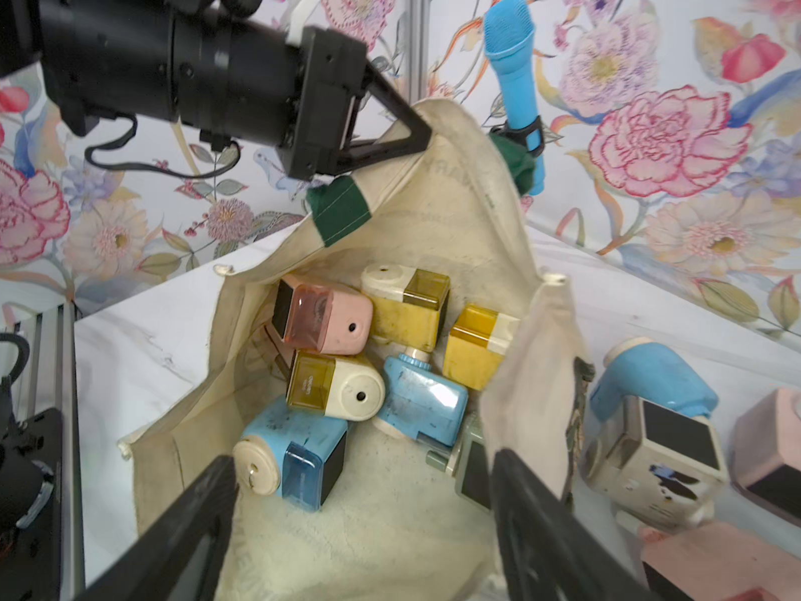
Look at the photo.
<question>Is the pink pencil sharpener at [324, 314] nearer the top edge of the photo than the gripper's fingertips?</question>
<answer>Yes</answer>
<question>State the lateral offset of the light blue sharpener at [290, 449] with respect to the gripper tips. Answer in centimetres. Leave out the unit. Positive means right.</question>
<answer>-5.8</answer>
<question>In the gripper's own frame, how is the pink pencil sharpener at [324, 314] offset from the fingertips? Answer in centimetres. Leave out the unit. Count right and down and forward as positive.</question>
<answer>-3.3, 6.8, 20.0</answer>
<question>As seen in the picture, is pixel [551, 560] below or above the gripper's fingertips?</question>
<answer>Below</answer>
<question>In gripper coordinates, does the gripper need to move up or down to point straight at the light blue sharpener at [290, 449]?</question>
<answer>down</answer>
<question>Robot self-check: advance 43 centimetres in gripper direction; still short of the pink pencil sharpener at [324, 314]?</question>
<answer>No</answer>
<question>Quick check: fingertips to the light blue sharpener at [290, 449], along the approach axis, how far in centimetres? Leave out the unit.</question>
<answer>13.3</answer>
